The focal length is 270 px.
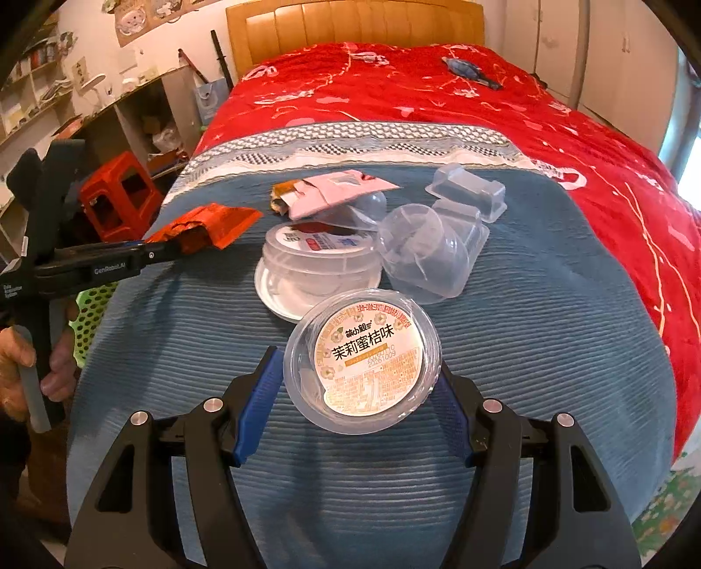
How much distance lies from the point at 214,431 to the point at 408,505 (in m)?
0.11

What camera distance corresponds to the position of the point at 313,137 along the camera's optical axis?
0.40 meters

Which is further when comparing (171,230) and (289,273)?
(171,230)

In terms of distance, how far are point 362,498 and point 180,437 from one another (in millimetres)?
105

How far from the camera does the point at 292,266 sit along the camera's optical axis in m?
0.17

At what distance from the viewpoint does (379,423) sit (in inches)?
3.63

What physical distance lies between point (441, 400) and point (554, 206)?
12.62 inches

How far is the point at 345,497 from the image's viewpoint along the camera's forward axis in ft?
0.37

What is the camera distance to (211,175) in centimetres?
36.0

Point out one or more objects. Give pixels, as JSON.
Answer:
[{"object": "clear jelly cup", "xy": [362, 365]}]

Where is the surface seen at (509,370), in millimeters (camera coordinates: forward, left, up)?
(148, -102, -57)

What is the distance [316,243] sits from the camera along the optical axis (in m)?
0.18

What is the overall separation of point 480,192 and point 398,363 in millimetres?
220

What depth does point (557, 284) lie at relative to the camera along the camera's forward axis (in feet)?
0.62

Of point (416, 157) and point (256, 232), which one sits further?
point (416, 157)

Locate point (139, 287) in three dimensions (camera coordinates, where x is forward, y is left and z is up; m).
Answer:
(0.224, 0.230, -0.005)

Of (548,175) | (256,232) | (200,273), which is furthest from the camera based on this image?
(548,175)

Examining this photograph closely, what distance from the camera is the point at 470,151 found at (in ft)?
1.19
